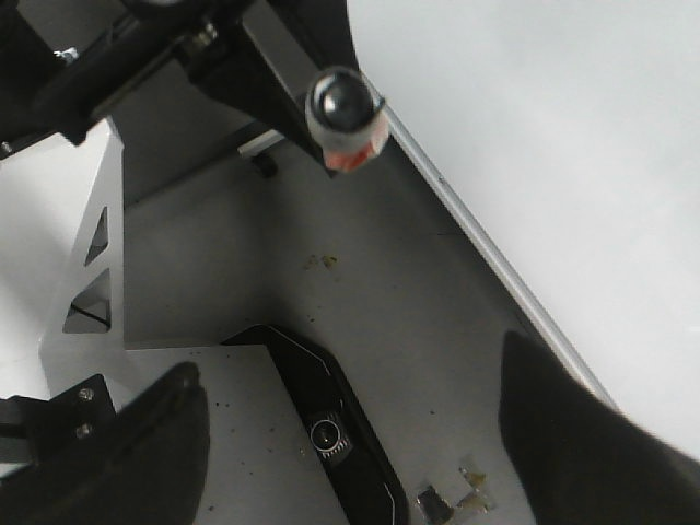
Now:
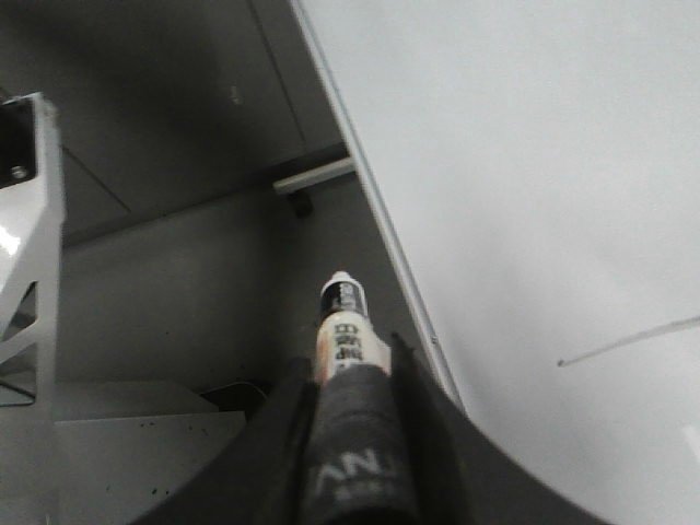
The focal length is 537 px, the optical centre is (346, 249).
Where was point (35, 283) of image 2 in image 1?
[106, 209]
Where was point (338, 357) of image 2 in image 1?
moved
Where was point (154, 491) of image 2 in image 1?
[217, 403]
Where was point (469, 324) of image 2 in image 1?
[474, 158]
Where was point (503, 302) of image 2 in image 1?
[499, 128]
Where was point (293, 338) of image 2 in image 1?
[287, 286]
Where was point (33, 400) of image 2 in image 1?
[108, 328]
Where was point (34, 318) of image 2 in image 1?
[106, 244]
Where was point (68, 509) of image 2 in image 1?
hidden
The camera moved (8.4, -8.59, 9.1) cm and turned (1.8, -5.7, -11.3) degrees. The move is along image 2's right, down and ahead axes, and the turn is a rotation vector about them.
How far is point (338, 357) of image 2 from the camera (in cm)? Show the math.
Same point in image 1: it moved, so can't triangulate
Depth ≈ 11.1 cm
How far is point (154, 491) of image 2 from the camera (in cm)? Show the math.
Same point in image 1: (217, 403)
Lens distortion: small
Without the rotation = (217, 403) rotated by (-1.8, 5.7, 11.3) degrees = (242, 395)
Shift in y = 395 - 491 = -96 px
Pixels from centre = 395 - 249 = 146 px
Depth = (focal length × move down - pixels from centre × move ahead) / shift = (537 × (-8.59) - 146 × 9.1) / (-96) = (-4612.83 - 1328.6) / (-96) = -5941.43 / (-96) = 61.9 cm
